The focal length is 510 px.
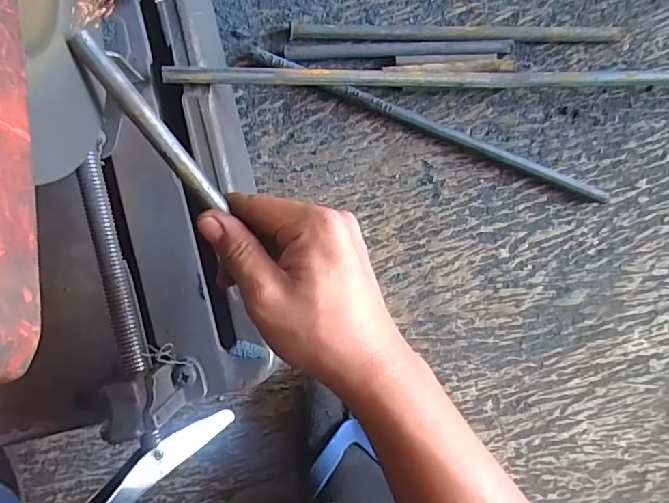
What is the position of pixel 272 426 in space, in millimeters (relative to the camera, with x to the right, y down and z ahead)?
(-56, 158, 463)

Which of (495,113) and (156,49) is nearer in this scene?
(156,49)

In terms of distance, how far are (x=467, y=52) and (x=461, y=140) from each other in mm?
74

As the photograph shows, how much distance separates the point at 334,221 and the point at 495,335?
0.271 m

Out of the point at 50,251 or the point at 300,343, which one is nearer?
the point at 300,343

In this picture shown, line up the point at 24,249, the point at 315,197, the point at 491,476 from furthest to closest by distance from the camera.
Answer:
1. the point at 315,197
2. the point at 491,476
3. the point at 24,249

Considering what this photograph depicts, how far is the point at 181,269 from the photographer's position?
39.8 cm

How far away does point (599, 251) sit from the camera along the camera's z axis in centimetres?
46.1

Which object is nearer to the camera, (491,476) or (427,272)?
(491,476)

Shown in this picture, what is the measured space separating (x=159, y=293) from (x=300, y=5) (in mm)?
280

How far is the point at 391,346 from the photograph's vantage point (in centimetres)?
25.7

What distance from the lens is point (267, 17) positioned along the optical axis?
1.505 feet

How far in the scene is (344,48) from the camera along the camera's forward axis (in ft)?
1.480

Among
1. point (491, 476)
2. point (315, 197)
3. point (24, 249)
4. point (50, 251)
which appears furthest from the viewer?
point (315, 197)

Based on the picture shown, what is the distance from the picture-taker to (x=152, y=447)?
0.352 m

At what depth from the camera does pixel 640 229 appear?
1.516 ft

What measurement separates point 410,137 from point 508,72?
0.096m

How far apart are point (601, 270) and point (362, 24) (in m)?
0.308

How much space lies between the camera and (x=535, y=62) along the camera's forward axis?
458 millimetres

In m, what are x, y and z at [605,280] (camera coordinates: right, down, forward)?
(0.245, 0.026, 0.463)

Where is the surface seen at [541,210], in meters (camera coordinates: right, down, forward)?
(0.186, -0.037, 0.461)

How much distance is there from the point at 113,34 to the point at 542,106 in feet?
1.182

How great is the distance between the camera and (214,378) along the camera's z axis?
386 millimetres
